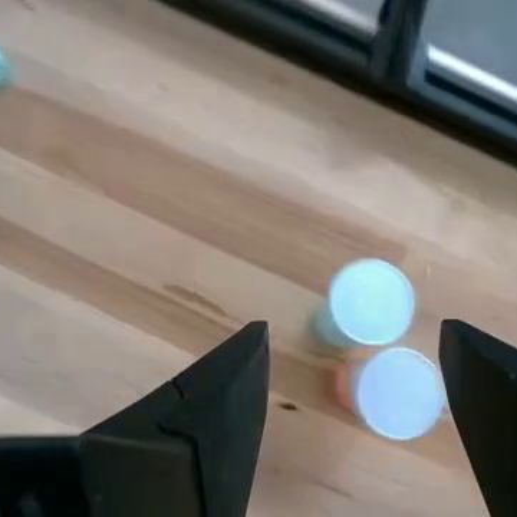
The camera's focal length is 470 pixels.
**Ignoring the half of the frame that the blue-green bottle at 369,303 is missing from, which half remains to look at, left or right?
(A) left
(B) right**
(B)

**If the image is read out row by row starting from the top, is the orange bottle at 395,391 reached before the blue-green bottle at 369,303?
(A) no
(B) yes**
(A)

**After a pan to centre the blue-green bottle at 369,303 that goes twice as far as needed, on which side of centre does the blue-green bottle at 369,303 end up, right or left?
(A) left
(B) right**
(A)

